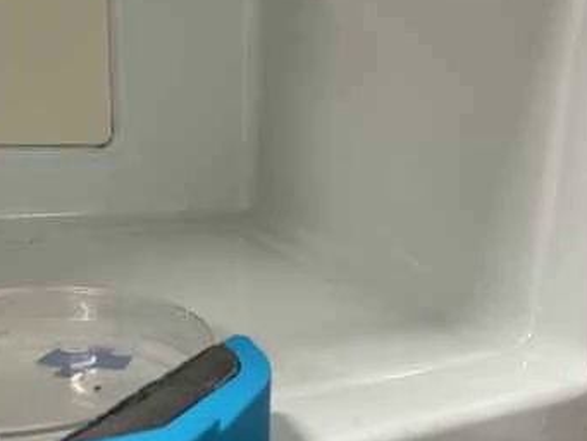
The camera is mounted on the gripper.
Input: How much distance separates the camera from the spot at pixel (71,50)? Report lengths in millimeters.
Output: 389 mm
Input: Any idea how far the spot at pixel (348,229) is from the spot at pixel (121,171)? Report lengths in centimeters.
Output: 13.0 cm
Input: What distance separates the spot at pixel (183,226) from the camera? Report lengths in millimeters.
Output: 414 mm
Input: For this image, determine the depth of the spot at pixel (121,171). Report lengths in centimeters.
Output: 41.2 cm
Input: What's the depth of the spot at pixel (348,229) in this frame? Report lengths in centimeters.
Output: 35.9 cm
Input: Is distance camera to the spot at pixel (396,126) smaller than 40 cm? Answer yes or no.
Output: yes
